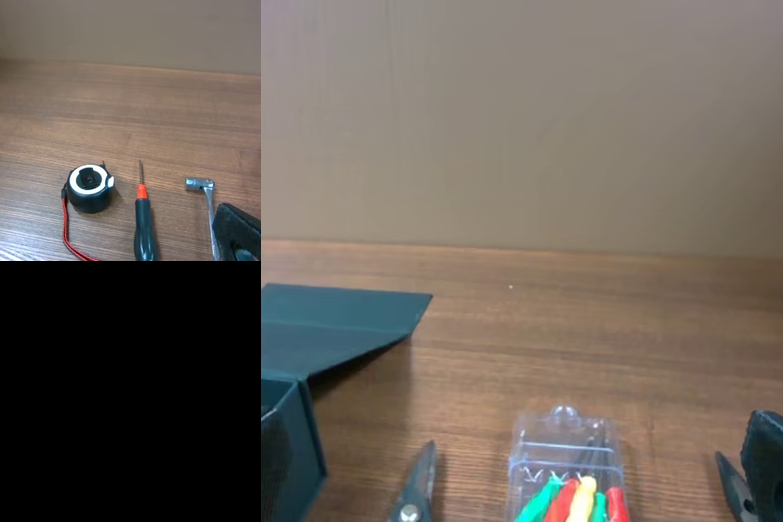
lateral correction for the tape measure at (89, 189) (metres) ... left by 0.017
tool tip to the tape measure at (89, 189) along axis (metres) ... 0.137
